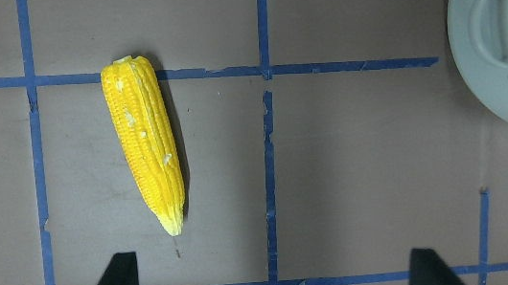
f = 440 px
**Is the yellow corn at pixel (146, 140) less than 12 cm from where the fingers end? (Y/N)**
N.

